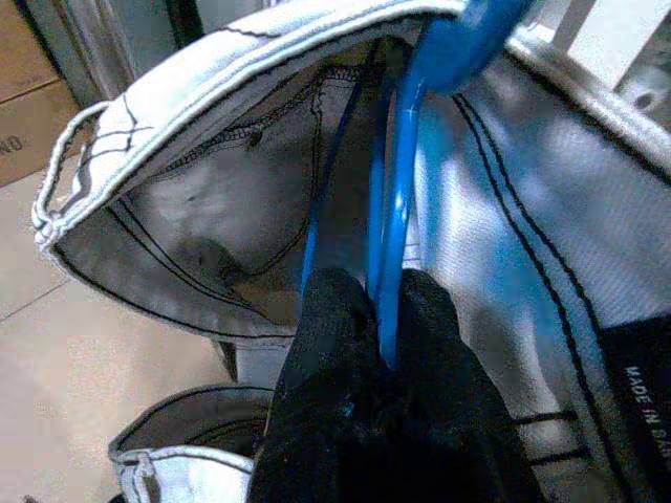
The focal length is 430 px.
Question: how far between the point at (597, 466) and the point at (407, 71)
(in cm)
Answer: 9.5 cm

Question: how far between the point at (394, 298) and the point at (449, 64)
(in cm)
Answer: 4.2 cm

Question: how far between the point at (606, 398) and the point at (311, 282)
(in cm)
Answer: 6.9 cm

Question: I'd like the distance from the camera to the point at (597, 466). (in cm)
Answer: 9.5 cm

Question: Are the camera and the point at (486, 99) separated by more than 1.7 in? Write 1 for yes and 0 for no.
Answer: 1

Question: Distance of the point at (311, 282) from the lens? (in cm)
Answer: 8.6 cm

